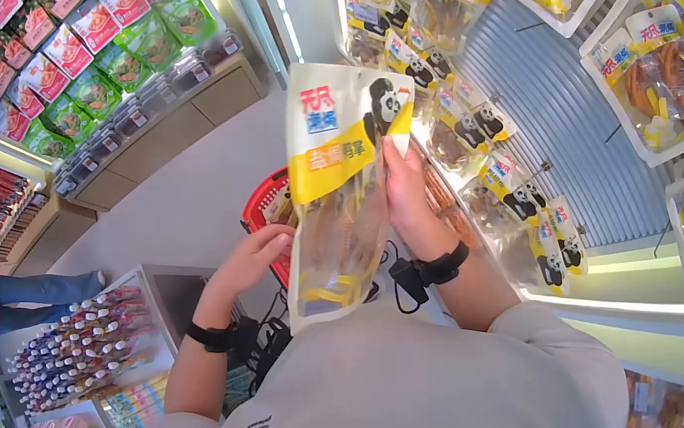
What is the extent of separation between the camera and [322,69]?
24.4 centimetres

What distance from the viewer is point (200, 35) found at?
1.185 m

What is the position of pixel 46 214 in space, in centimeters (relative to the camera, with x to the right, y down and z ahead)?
(-201.0, 2.2, 133.2)

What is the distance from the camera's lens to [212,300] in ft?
1.235

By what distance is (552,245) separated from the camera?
0.628 meters

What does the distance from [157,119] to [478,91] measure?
1458 mm

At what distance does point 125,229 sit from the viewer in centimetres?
182.2

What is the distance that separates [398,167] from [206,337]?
0.340 meters

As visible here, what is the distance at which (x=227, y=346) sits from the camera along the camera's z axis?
38.4 centimetres

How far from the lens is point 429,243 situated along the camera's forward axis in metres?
0.379

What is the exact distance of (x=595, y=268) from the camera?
57.2cm

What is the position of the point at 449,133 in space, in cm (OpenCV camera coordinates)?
(31.1, -22.5, 80.9)

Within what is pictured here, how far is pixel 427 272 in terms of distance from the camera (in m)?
0.396

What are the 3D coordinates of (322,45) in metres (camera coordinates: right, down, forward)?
(-0.074, -0.729, 1.168)

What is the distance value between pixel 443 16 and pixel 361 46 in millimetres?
411

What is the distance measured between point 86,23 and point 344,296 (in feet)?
4.734
